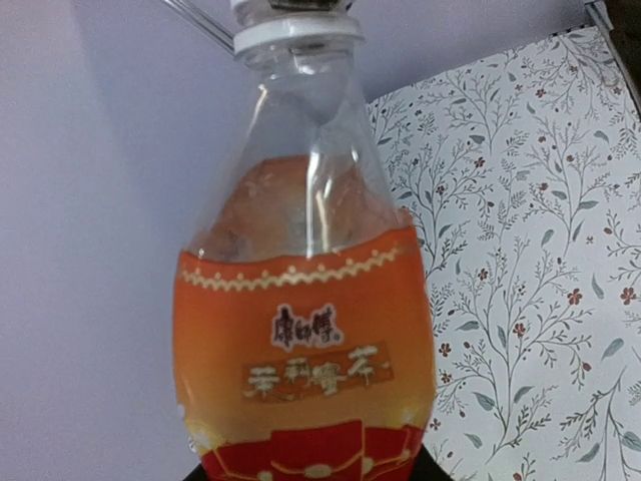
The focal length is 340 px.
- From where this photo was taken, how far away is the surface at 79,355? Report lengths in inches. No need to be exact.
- 19 inches
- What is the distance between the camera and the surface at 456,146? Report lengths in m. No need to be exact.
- 0.52 meters
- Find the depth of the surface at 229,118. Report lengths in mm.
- 741 millimeters
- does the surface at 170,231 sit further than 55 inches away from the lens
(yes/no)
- no
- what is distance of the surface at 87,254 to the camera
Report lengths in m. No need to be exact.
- 0.51 meters
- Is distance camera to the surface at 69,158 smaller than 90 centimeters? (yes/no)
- yes
